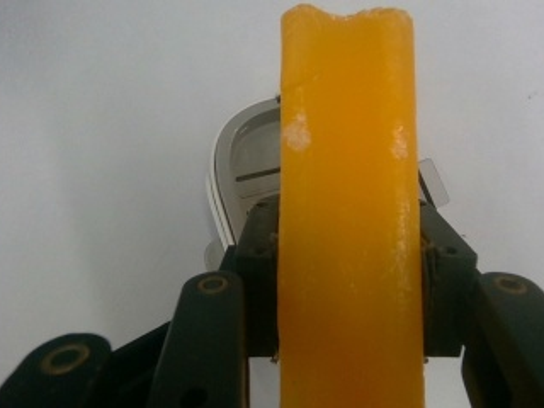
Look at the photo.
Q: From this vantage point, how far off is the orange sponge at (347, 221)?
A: 7 cm
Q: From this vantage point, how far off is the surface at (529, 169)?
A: 20 cm
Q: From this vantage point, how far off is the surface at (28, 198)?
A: 21 cm
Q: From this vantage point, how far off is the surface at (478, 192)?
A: 20 cm
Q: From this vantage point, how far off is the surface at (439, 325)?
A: 7 cm
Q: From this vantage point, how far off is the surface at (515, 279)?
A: 7 cm
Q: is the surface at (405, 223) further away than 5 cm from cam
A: yep
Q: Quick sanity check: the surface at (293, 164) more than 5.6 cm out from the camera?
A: yep
